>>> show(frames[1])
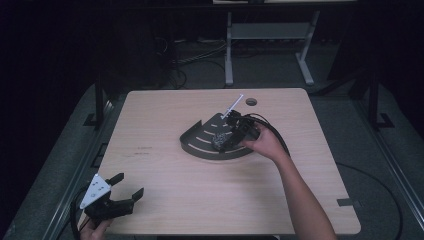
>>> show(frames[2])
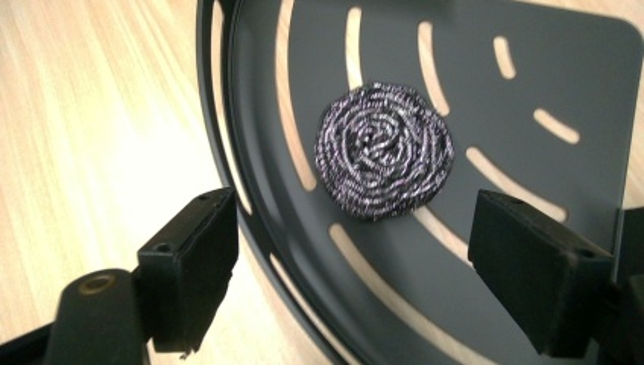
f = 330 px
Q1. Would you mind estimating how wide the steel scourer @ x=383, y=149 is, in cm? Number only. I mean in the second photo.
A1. 5.5

